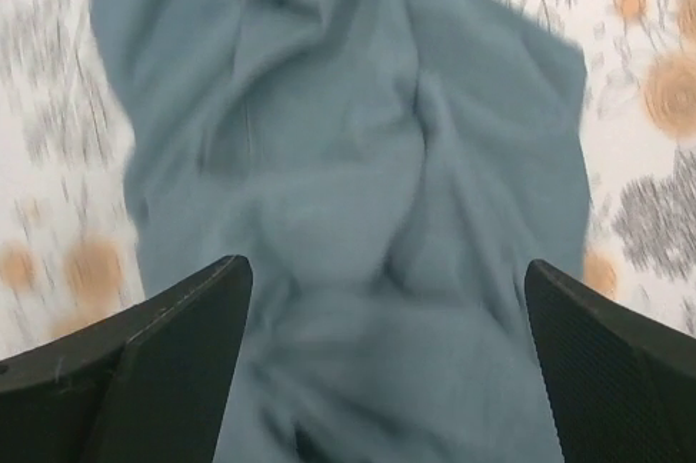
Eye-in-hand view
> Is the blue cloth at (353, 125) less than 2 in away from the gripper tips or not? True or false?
false
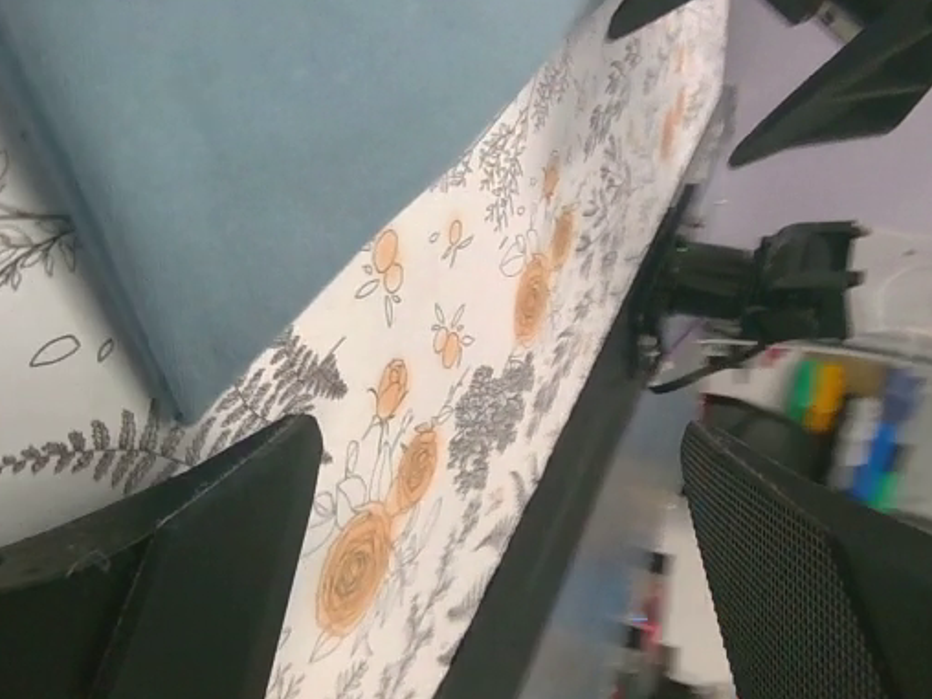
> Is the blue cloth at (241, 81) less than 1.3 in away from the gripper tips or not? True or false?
false
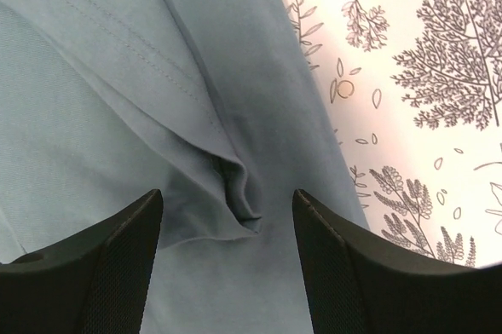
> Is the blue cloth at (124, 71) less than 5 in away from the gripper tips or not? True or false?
true
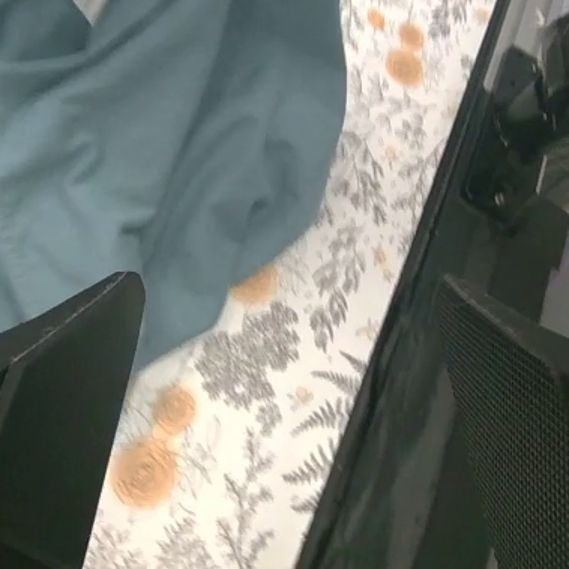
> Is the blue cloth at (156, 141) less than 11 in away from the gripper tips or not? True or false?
true
